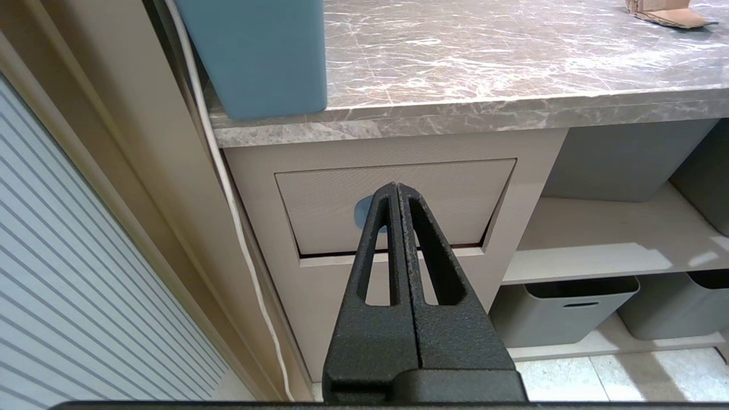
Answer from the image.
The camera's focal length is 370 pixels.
What's the camera-distance offset of point (x=244, y=368) beyond point (x=125, y=269)? (in cm) Just the number. Answer: 31.5
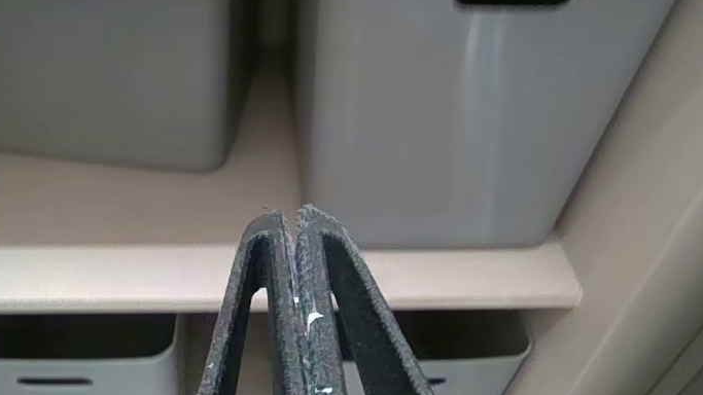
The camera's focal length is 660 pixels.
What's the camera-distance offset of point (x=586, y=276) beyond point (x=651, y=37)? (in cm) Just the number. Answer: 12.3
